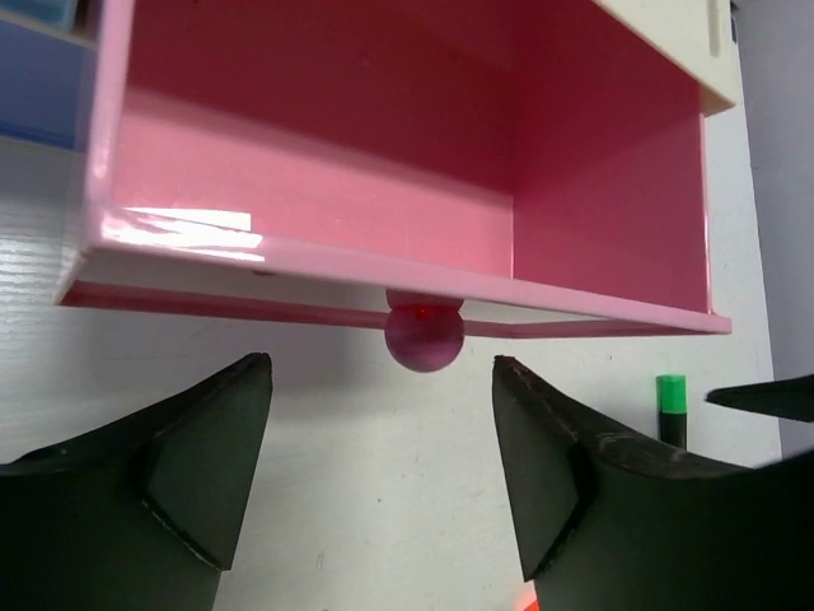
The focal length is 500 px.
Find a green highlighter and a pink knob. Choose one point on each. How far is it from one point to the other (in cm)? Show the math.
Green highlighter: pixel (670, 387), depth ≈ 42.6 cm
Pink knob: pixel (425, 325), depth ≈ 11.2 cm
Gap in the image plane ≈ 23.7 cm
Depth gap = 42.6 − 11.2 = 31.4 cm
Straight-line distance = √(gap in the image plane² + depth gap²) = √(23.7² + 31.4²) = 39.3 cm
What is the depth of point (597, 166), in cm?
16.7
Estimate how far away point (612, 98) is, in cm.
16.3
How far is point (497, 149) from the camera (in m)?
0.19
